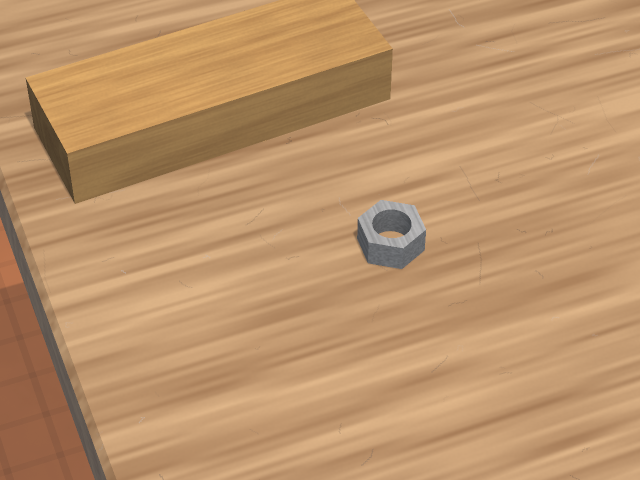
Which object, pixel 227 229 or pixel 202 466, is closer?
pixel 202 466

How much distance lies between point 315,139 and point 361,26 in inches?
1.40

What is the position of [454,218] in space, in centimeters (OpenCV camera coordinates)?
(3.7, -0.6, 44.3)

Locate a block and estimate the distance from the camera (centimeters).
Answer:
(207,91), 44.9 centimeters

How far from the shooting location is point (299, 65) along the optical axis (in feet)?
1.50

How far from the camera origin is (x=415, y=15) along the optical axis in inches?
19.76

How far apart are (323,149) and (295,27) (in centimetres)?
3.7

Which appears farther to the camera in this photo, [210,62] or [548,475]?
[210,62]

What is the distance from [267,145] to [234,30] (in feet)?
0.12

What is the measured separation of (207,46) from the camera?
462 mm

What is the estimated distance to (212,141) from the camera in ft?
1.49

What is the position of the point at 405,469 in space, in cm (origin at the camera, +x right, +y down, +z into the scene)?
(2.0, 5.5, 38.7)

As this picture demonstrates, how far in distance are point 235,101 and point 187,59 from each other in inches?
0.86

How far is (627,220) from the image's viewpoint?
443 mm

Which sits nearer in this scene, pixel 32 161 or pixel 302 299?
pixel 302 299

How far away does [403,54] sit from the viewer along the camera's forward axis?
0.49 meters

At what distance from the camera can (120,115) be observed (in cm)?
44.2

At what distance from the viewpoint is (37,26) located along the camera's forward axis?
498 mm
